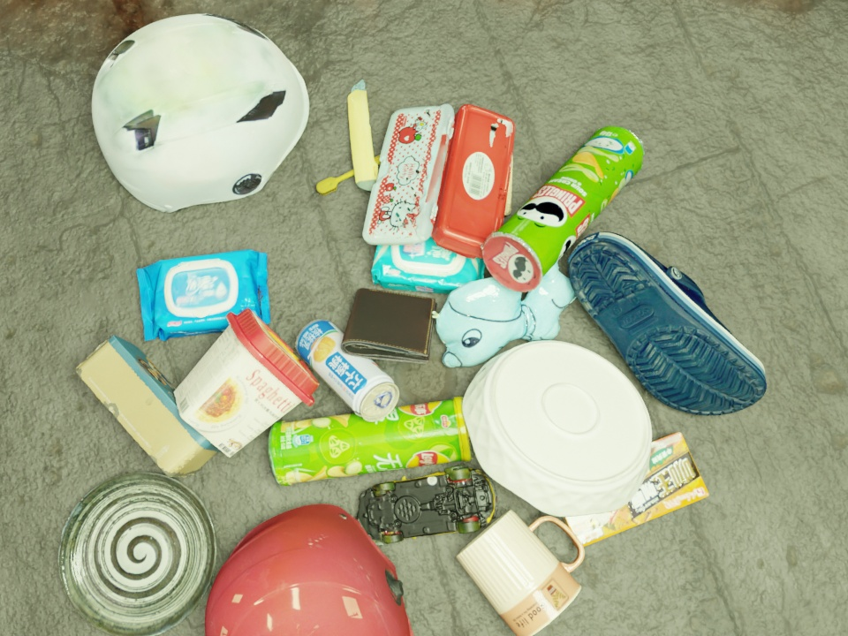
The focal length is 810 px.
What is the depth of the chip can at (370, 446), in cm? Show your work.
Edge pixels: (268, 457), (467, 428)
Actual size across the view: about 22.0 cm
Size in the image = sqrt((467 - 268)^2 + (457 - 428)^2) = 201 px
Distance = focal length * actual size / size in the image = 810 * 22.0 / 201 = 88.7 cm
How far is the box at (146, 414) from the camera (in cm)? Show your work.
Edge pixels: (96, 348), (202, 466)
Actual size across the view: about 17.7 cm
Size in the image = sqrt((202 - 96)^2 + (466 - 348)^2) = 159 px
Distance = focal length * actual size / size in the image = 810 * 17.7 / 159 = 90.2 cm
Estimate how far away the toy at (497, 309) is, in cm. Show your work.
Edge pixels: (437, 334), (573, 289)
Actual size across the view: about 16.0 cm
Size in the image = sqrt((573 - 437)^2 + (334 - 289)^2) = 143 px
Distance = focal length * actual size / size in the image = 810 * 16.0 / 143 = 90.6 cm
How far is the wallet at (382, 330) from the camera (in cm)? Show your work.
Edge pixels: (346, 322), (431, 333)
Actual size across the view: about 9.5 cm
Size in the image = sqrt((431 - 346)^2 + (333 - 322)^2) = 86 px
Distance = focal length * actual size / size in the image = 810 * 9.5 / 86 = 89.5 cm
